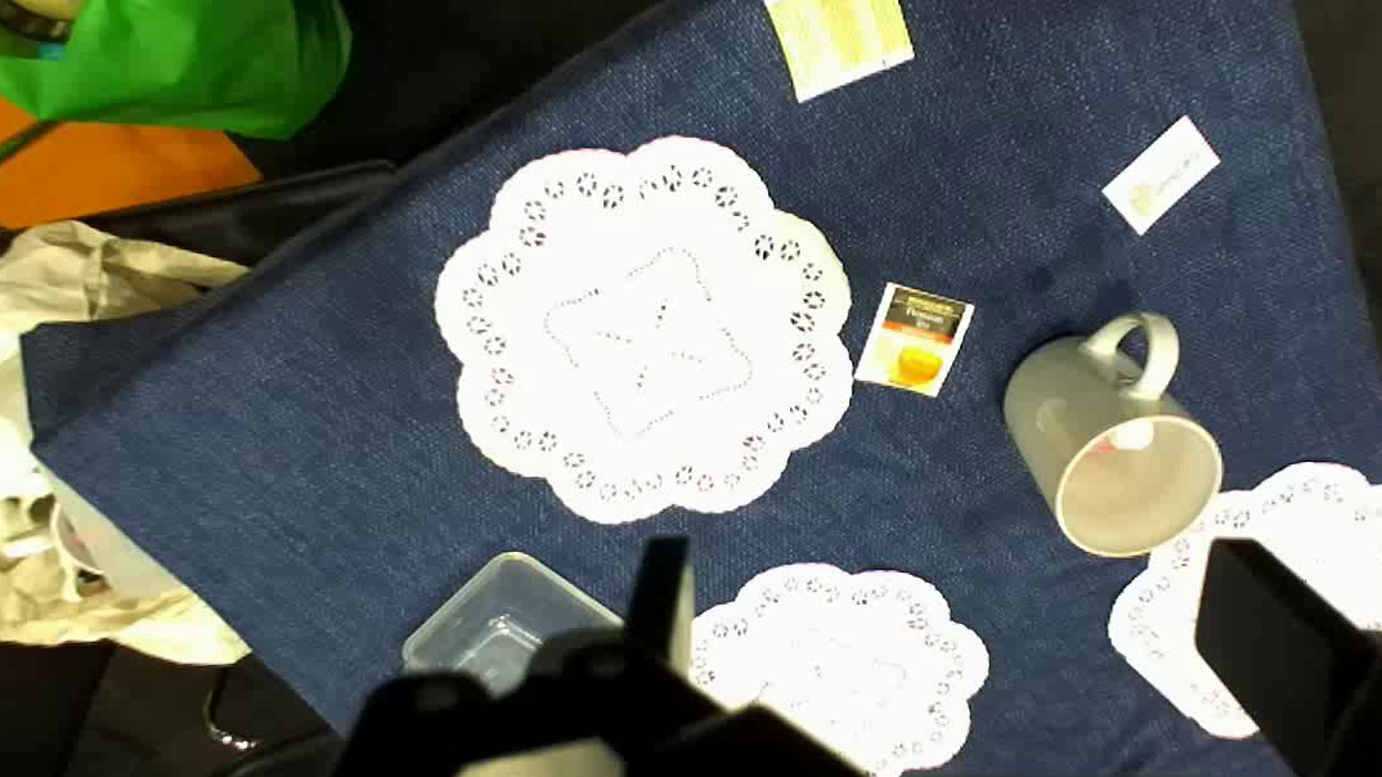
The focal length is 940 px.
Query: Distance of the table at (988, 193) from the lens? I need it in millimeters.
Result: About 541mm.
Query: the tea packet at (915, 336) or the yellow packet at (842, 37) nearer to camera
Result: The yellow packet.
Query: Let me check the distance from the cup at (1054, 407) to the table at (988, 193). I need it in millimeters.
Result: About 128mm.
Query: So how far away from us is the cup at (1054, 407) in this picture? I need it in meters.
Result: About 0.537m.
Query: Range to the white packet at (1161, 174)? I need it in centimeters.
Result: About 54.2cm.
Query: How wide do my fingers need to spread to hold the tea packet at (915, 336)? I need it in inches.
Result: About 2.2in.
